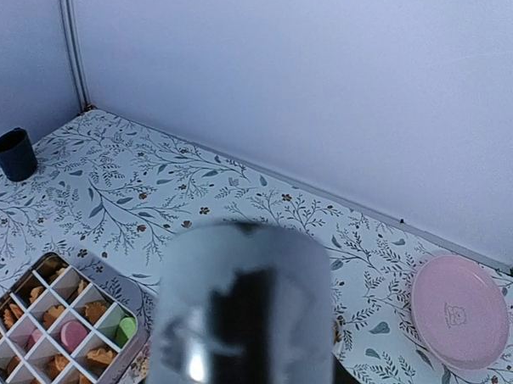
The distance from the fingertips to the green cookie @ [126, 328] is 26.7 cm.
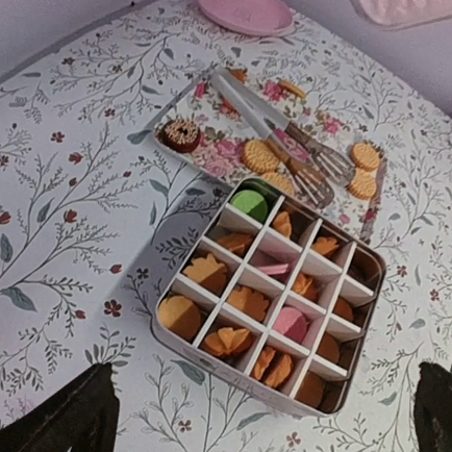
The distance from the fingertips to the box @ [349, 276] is 26.4 cm.
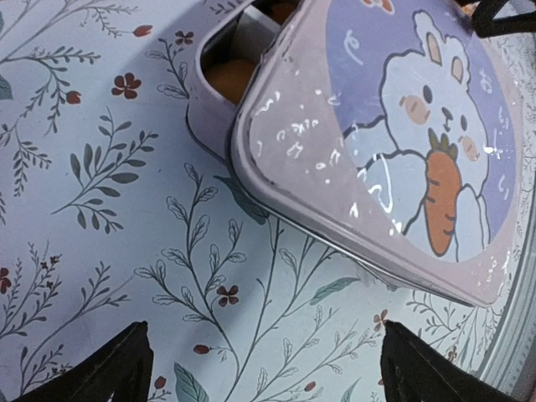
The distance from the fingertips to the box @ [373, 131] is 8.6 cm.
